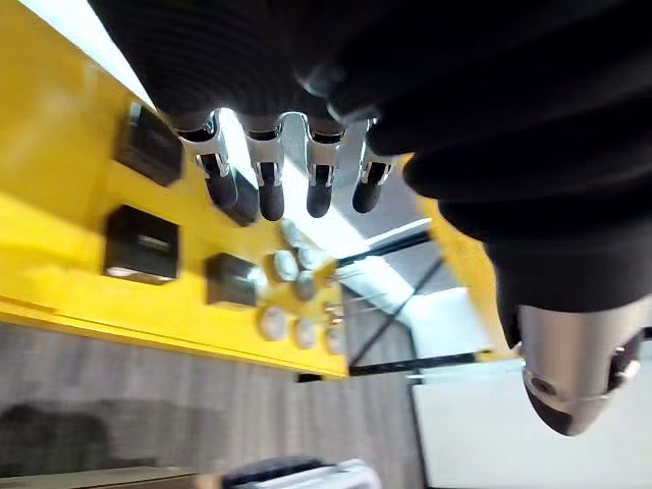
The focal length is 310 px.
closest to lens, point [617, 294] or point [597, 374] = Point [617, 294]
lens-to-point [164, 38] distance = 7 centimeters
distance from camera to point [315, 168] = 17 centimeters
camera-to-point [634, 184] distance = 7 centimeters
depth to point [214, 54] = 8 centimeters
point [502, 191] depth value = 7 centimeters
